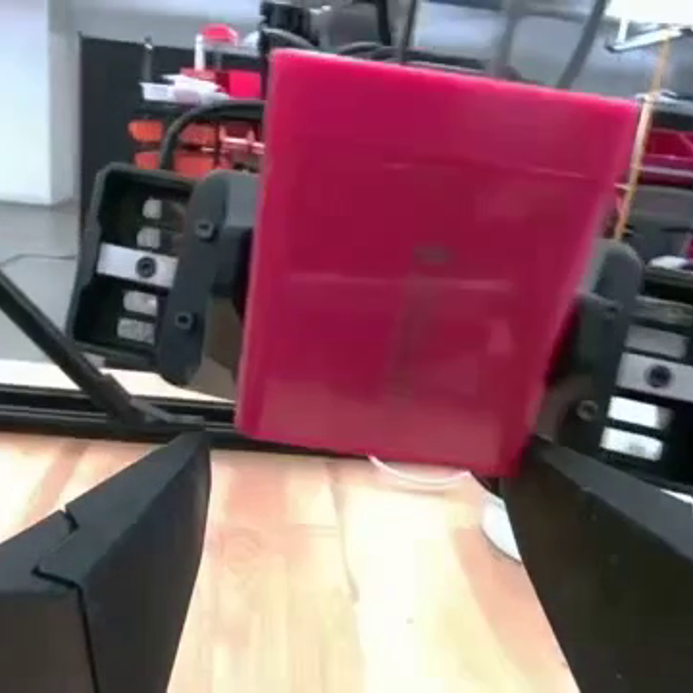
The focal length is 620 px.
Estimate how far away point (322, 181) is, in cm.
7.9
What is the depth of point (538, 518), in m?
0.091
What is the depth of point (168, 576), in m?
0.082
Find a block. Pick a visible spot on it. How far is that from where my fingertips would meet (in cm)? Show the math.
Where the fingertips would meet: at (355, 453), depth ≈ 10.9 cm
Block: at (436, 260), depth ≈ 8.3 cm
Forward = object depth - fingertip depth = 8.3 - 10.9 = -2.6 cm
Right of the fingertips ≈ 0.8 cm
Down from the fingertips ≈ -3.0 cm
Distance = √(forward² + right² + down²) = √((-2.6)² + 0.8² + (-3.0)²) = 4.0 cm
